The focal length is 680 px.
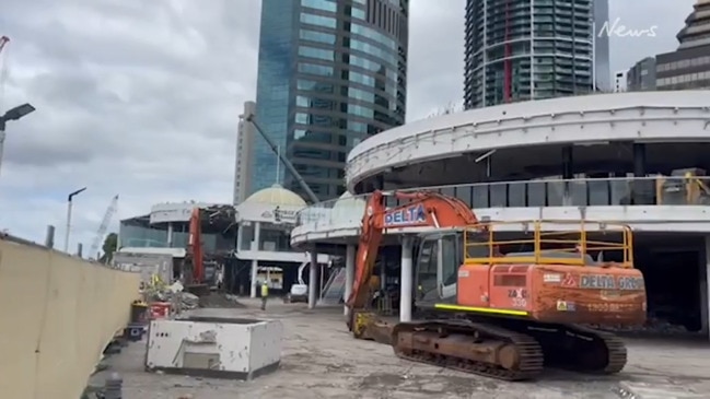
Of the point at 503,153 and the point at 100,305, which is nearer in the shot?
the point at 100,305

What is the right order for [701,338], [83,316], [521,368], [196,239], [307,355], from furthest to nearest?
[196,239] → [701,338] → [307,355] → [521,368] → [83,316]

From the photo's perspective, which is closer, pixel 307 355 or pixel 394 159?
pixel 307 355

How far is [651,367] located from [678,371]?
24.7 inches

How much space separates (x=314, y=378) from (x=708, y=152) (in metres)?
20.5

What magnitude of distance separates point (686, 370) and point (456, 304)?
5.70 m

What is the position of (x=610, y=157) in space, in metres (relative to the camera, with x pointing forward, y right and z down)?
(27.09, 10.24, -1.66)

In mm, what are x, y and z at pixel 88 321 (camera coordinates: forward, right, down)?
(8312, -3275, 1503)

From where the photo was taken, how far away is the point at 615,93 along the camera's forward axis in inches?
912

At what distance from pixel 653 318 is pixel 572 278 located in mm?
19899

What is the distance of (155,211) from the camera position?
6488 cm

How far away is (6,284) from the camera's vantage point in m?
4.29

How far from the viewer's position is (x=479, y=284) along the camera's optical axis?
13.5 metres

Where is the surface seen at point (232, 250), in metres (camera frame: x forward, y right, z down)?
(58.38, -10.56, 4.43)

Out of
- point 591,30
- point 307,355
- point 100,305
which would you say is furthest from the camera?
point 591,30

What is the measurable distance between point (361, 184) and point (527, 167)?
9743 mm

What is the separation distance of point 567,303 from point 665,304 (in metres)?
21.1

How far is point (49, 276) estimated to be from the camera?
5496 millimetres

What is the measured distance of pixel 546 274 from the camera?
12.0 m

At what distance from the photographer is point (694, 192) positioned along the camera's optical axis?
20688mm

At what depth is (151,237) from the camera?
6009cm

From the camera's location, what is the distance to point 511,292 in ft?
41.5

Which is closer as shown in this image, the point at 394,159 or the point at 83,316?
the point at 83,316
